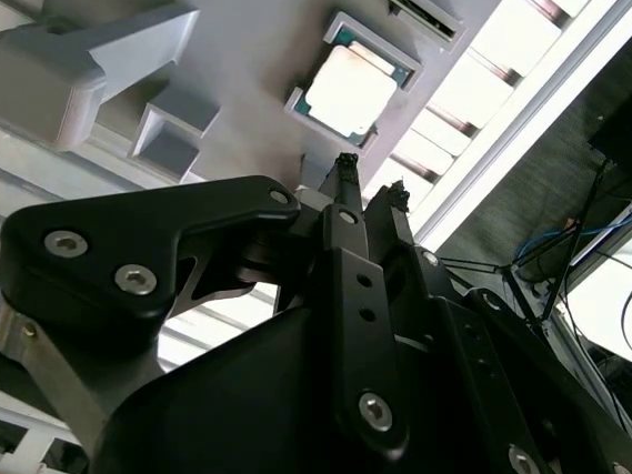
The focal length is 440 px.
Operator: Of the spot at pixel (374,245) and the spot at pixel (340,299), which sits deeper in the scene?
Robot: The spot at pixel (374,245).
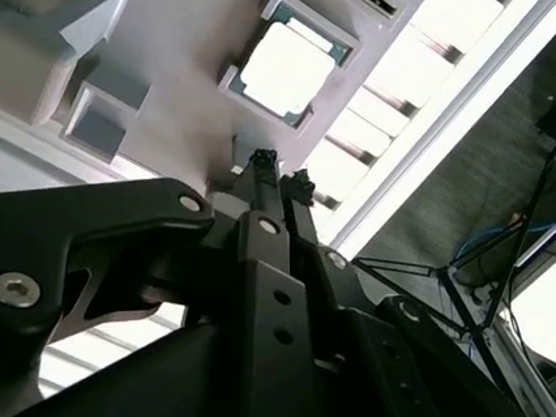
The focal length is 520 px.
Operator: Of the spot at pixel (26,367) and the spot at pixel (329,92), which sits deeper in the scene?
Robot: The spot at pixel (329,92).
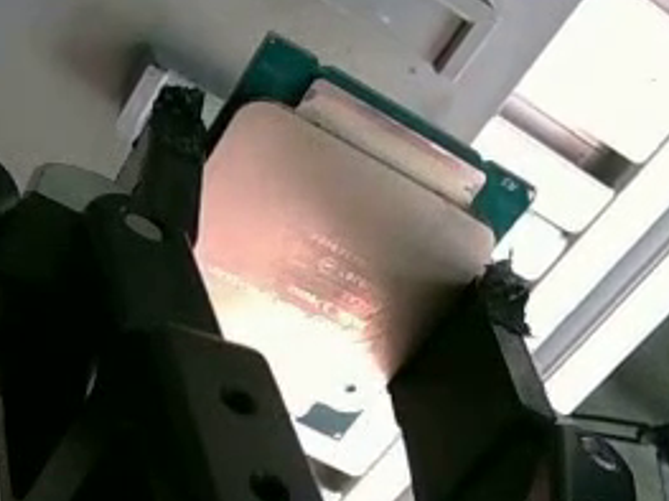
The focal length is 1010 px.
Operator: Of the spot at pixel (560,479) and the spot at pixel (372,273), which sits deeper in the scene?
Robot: The spot at pixel (372,273).
